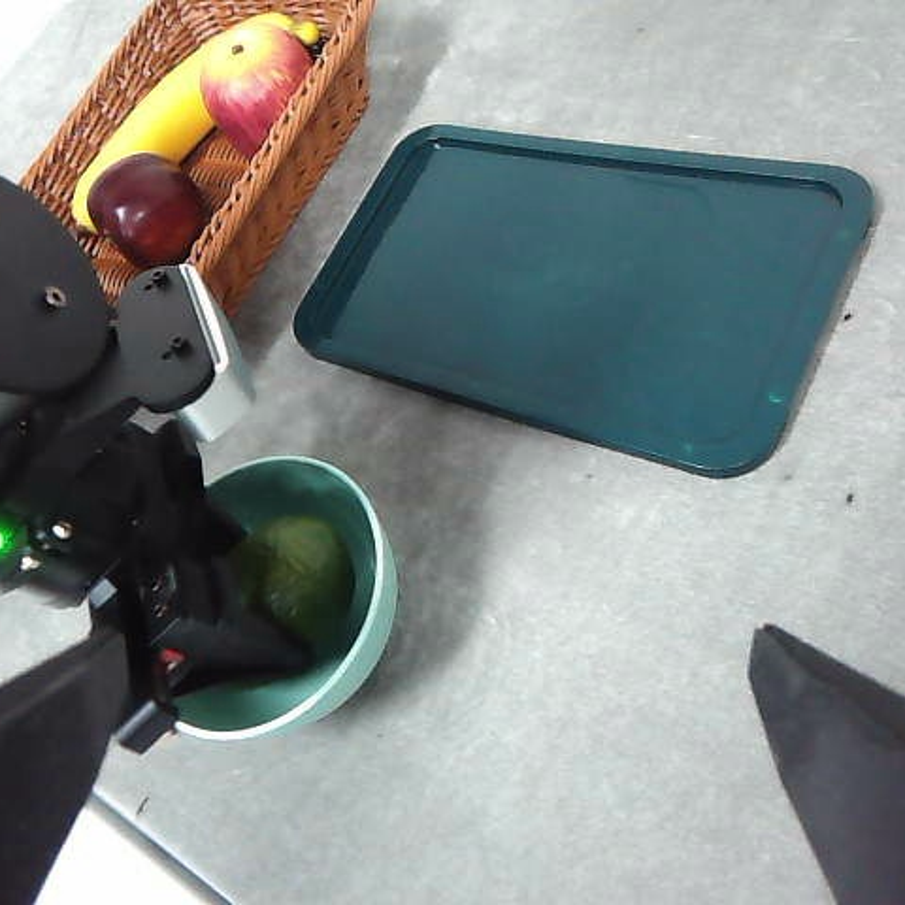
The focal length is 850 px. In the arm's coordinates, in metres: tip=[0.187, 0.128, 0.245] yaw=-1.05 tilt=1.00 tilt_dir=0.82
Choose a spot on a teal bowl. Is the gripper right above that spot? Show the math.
Teal bowl: pixel (261, 491)
Going straight down, the gripper lands at: (696, 852)
Error right in the image ≈ -0.158 m
Error up in the image ≈ 0.146 m
Image right, in the arm's axes = (cos(yaw), sin(yaw)) = (cos(-1.05), sin(-1.05)) = (0.498, -0.867)
Image up, in the arm's axes = (-sin(yaw), cos(yaw)) = (0.867, 0.498)
Move = error right × image right + error up × image up = -0.158 × (0.498, -0.867) + 0.146 × (0.867, 0.498) = (0.048, 0.210) m
Goal = tip + move = (0.187, 0.128) + (0.048, 0.210) = (0.235, 0.338) m
Length of the move = √(0.048² + 0.210²) = 0.215 m
Lined up (within 0.02 m)? 0.215 ≥ 0.02, so no
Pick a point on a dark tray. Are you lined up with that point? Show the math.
Dark tray: pixel (630, 300)
Going straight down, the gripper lands at: (696, 852)
Error right in the image ≈ 0.008 m (as if seen from straight overhead; perspective puts the point's pixel left of the landing spot)
Error up in the image ≈ 0.237 m
Image right, in the arm's axes = (cos(yaw), sin(yaw)) = (cos(-1.05), sin(-1.05)) = (0.498, -0.867)
Image up, in the arm's axes = (-sin(yaw), cos(yaw)) = (0.867, 0.498)
Move = error right × image right + error up × image up = 0.008 × (0.498, -0.867) + 0.237 × (0.867, 0.498) = (0.209, 0.111) m
Goal = tip + move = (0.187, 0.128) + (0.209, 0.111) = (0.396, 0.239) m
Length of the move = √(0.209² + 0.111²) = 0.237 m
Lined up (within 0.02 m)? 0.237 ≥ 0.02, so no
